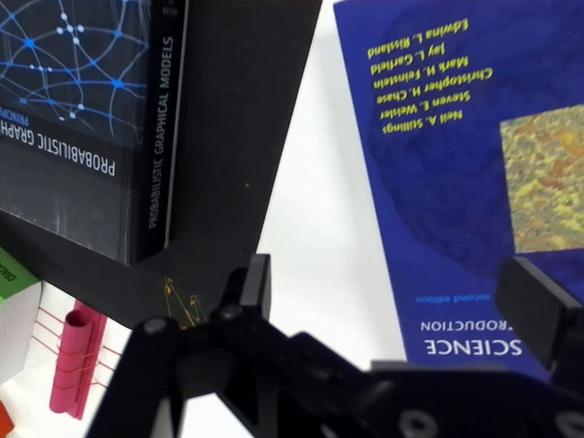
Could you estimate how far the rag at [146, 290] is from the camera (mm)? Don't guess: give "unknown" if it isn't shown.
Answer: unknown
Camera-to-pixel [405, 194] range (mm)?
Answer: 245 mm
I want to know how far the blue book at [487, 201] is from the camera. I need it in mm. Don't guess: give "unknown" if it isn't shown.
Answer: 228 mm
